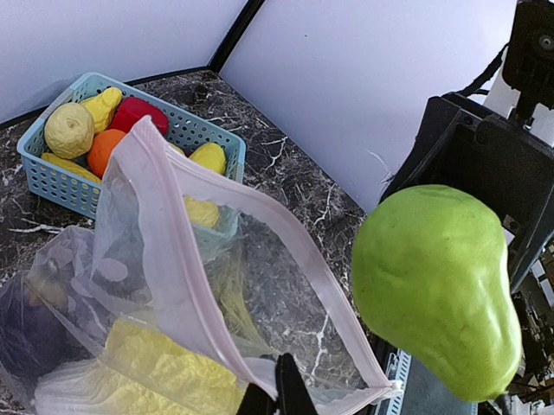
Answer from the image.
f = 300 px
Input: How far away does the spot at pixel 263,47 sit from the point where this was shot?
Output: The range from the camera to the spot at pixel 263,47 is 744 mm.
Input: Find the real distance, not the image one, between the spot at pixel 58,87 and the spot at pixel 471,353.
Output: A straight line from the spot at pixel 58,87 to the spot at pixel 471,353 would be 609 mm long.
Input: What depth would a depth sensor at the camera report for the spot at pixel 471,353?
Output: Seen from the camera, the spot at pixel 471,353 lies at a depth of 70 mm.
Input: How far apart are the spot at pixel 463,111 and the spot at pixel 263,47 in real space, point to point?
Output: The distance separating the spot at pixel 463,111 and the spot at pixel 263,47 is roughly 738 mm.
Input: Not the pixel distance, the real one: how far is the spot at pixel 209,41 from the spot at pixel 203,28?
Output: The distance from the spot at pixel 209,41 to the spot at pixel 203,28 is 66 mm.
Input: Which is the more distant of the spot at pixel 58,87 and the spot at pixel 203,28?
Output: Of the spot at pixel 58,87 and the spot at pixel 203,28, the one with the larger depth is the spot at pixel 203,28.
